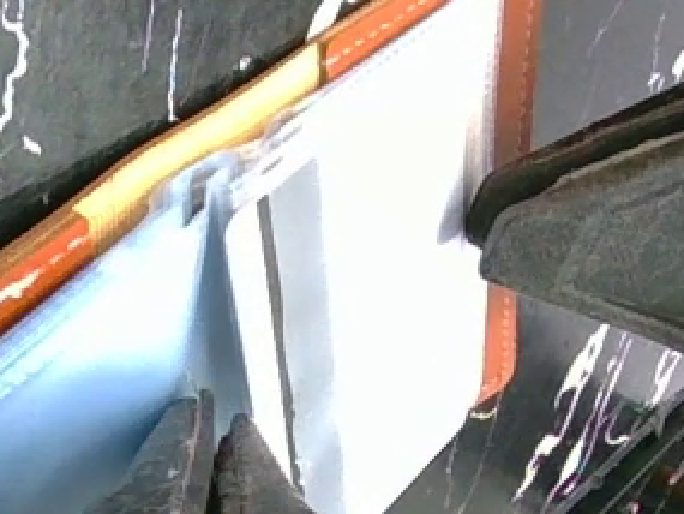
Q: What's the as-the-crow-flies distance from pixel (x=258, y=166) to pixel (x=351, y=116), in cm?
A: The estimated distance from pixel (x=351, y=116) to pixel (x=258, y=166) is 2.0cm.
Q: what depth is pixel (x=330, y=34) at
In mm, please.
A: Seen from the camera, pixel (x=330, y=34) lies at a depth of 142mm.
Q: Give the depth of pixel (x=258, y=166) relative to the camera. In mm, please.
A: Pixel (x=258, y=166) lies at roughly 133mm from the camera.
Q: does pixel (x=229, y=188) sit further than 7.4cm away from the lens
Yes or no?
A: yes
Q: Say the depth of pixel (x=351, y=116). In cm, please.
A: From the viewpoint of this photo, pixel (x=351, y=116) is 14.6cm away.
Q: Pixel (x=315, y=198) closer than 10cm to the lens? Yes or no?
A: no
